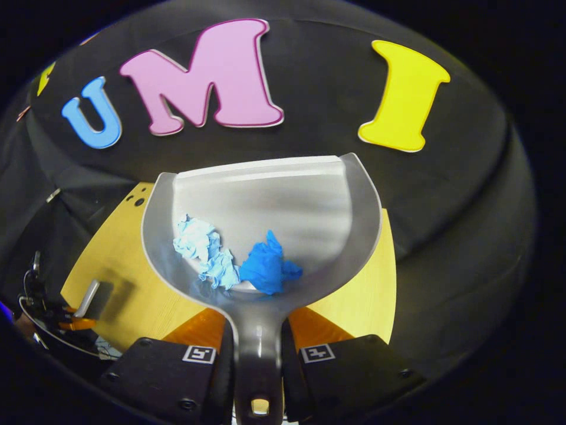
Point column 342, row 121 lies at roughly 368 mm from the camera.
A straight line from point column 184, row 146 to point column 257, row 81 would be 306 mm long.
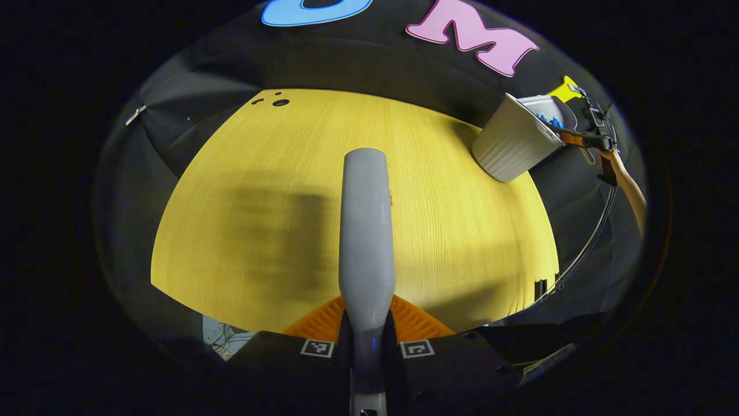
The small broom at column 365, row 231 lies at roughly 110 mm from the camera.
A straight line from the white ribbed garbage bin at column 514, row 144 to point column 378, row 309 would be 426 mm long.
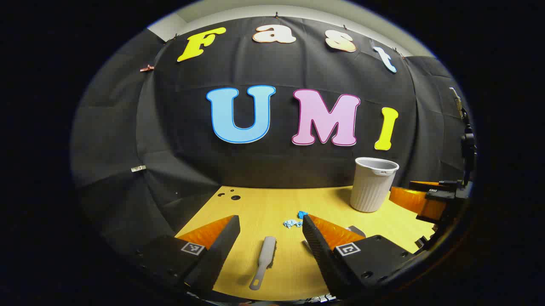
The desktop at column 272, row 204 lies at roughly 658 mm from the camera.
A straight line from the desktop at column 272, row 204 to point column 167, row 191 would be 607 mm long.
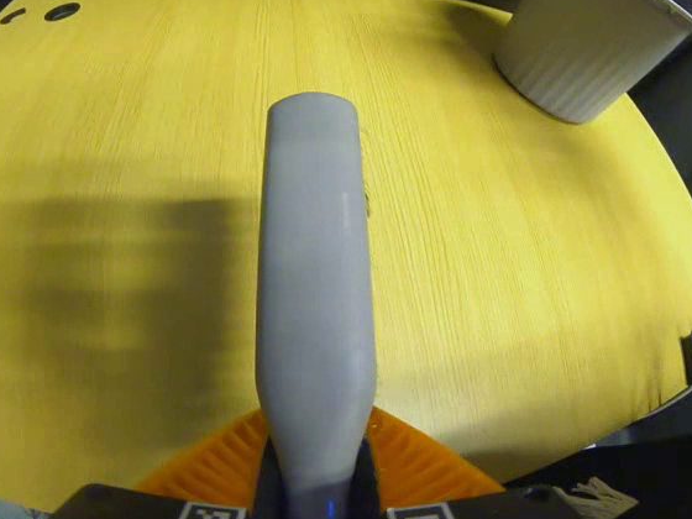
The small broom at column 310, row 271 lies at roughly 112 mm from the camera.
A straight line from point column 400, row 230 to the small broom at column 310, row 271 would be 163 mm long.
